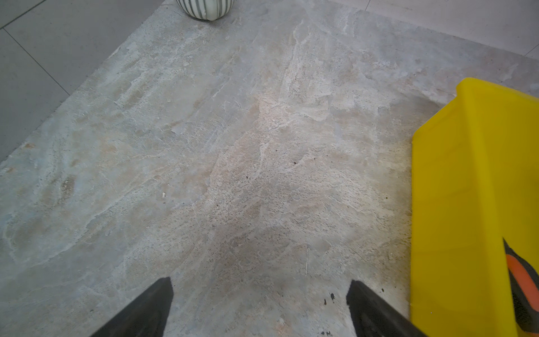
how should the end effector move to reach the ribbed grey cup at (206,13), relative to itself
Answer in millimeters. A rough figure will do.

left: 80 mm; up: 160 mm; forward: 288 mm

